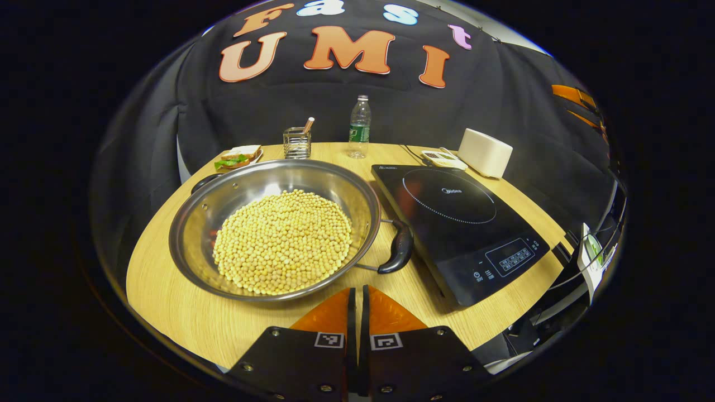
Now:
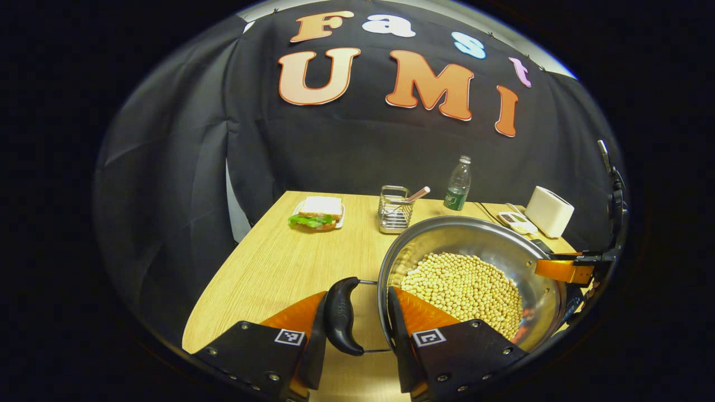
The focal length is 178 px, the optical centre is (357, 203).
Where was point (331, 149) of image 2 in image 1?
[260, 113]
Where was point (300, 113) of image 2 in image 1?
[235, 88]
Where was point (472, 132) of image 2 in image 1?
[392, 83]
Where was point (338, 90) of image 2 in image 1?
[264, 65]
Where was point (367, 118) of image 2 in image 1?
[288, 82]
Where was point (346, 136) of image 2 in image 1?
[271, 100]
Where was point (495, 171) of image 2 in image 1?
[423, 119]
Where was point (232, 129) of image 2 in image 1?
[181, 111]
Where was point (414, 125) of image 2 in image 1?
[331, 82]
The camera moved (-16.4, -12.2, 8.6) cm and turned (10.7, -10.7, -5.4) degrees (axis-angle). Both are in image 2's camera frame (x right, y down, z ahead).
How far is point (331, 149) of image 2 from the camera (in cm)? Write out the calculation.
Match in image 1: (260, 113)
Lens distortion: too large to triangulate
Estimated depth ≈ 68.3 cm
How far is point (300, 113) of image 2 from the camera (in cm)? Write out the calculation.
Match in image 1: (235, 88)
Lens distortion: too large to triangulate
Estimated depth ≈ 60.8 cm
